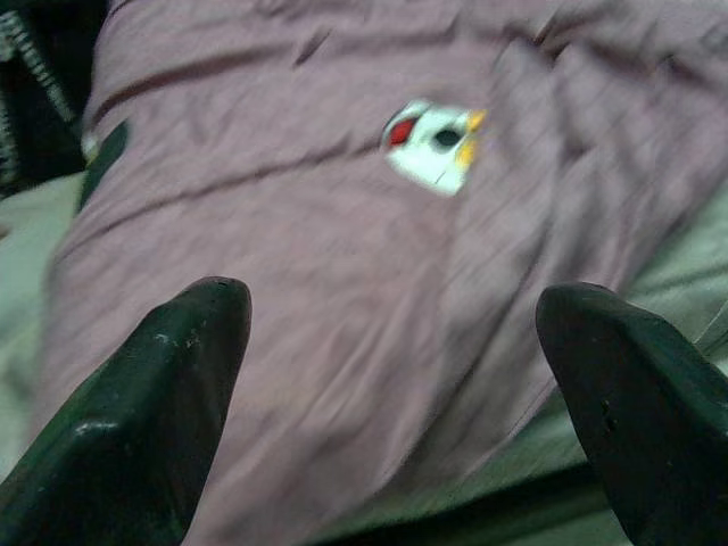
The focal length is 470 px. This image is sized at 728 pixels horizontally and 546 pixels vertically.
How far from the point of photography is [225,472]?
16.1cm

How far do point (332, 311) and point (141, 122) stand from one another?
0.825 ft

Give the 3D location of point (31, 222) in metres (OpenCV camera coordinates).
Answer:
(-0.683, -0.102, 0.939)

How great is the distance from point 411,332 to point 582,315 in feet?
0.277

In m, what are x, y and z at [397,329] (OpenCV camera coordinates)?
(0.011, 0.021, 0.169)

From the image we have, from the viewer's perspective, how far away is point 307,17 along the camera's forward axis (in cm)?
44.4

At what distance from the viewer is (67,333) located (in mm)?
225

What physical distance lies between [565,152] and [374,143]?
0.424 ft

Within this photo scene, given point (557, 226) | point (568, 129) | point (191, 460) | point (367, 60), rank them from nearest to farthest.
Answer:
point (191, 460)
point (557, 226)
point (568, 129)
point (367, 60)

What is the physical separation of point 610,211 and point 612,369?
0.445ft

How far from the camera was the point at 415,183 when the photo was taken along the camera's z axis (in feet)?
0.861

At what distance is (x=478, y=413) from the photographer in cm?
16.9

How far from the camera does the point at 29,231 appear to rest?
92.2cm

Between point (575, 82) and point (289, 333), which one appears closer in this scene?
point (289, 333)

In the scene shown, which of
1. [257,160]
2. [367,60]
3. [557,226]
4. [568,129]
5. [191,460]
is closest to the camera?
[191,460]

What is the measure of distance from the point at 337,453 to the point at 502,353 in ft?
0.219

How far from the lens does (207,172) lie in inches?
11.25

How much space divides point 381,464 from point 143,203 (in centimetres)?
21.4

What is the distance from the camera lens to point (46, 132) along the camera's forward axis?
3.087ft

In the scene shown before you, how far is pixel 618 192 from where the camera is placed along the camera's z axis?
0.633ft

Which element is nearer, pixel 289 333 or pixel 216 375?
pixel 216 375

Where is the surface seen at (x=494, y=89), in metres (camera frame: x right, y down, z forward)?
(0.065, -0.094, 0.236)

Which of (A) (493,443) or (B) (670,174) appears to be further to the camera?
(B) (670,174)
